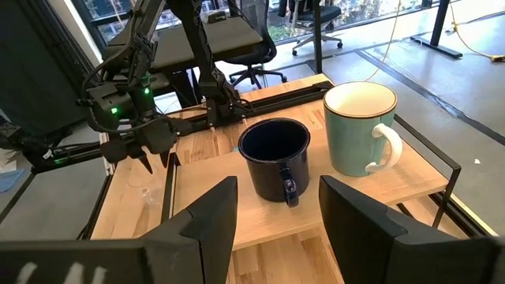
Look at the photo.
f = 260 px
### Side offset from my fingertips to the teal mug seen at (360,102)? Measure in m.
Right: 0.128 metres

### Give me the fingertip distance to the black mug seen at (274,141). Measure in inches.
11.9 inches

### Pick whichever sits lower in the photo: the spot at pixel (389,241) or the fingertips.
The spot at pixel (389,241)

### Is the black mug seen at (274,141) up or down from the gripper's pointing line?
Down

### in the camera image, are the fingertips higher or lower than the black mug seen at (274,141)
Lower

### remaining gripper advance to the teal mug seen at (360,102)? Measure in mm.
244 millimetres

